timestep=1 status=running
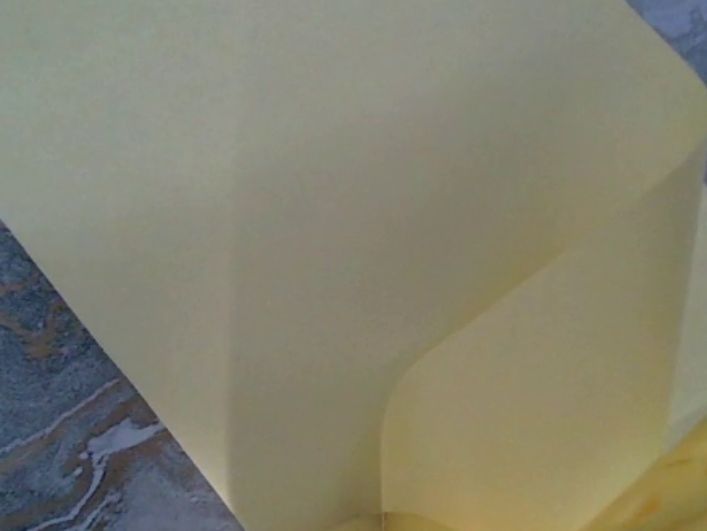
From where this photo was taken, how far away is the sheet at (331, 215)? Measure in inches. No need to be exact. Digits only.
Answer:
4
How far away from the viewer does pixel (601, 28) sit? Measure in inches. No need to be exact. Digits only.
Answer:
4
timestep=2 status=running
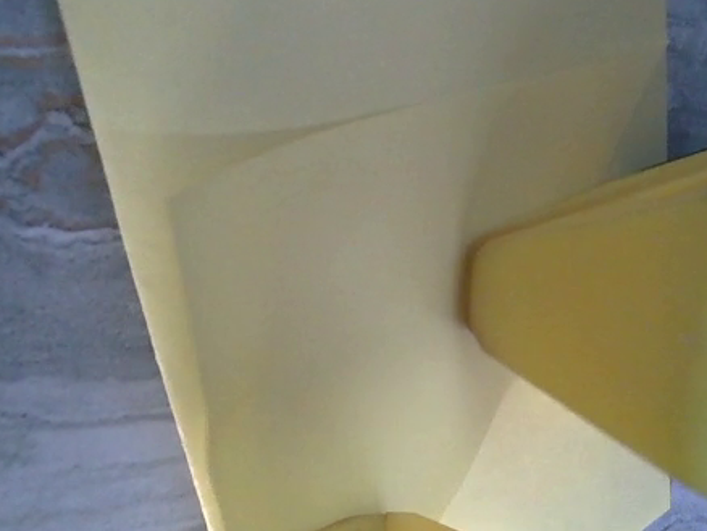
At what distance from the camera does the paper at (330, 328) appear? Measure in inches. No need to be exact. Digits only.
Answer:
3
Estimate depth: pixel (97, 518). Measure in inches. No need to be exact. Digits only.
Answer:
3
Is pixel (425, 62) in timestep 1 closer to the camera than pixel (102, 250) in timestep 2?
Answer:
No.
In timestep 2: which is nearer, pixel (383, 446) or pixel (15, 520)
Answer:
pixel (15, 520)
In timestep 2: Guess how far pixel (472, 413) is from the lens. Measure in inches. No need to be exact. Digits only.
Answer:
4
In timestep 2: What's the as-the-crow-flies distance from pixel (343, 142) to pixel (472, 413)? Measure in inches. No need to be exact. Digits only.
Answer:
2
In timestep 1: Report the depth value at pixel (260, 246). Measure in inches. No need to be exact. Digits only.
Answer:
4
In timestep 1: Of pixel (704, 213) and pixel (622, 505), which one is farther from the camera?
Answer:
pixel (704, 213)
